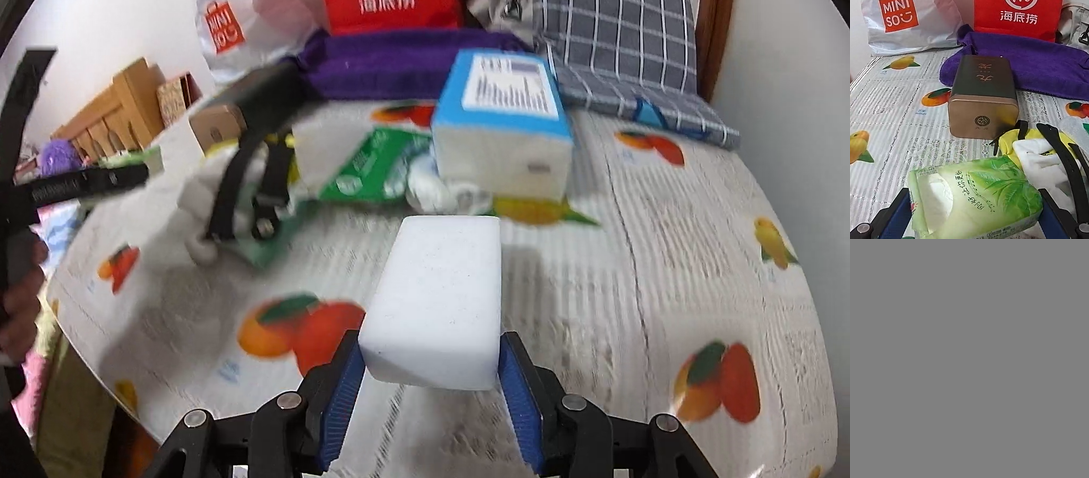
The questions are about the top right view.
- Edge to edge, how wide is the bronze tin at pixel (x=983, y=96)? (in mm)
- About 75 mm.
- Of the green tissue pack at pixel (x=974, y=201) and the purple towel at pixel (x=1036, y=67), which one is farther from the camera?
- It's the purple towel.
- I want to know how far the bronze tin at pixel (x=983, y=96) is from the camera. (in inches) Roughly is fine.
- 8 in, roughly.
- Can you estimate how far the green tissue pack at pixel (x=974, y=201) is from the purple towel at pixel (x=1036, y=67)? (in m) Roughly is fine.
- Straight line: 0.37 m.
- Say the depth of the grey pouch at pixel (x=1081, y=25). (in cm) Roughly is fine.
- It's roughly 38 cm from the lens.
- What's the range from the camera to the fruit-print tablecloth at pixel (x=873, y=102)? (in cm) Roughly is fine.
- 29 cm, roughly.
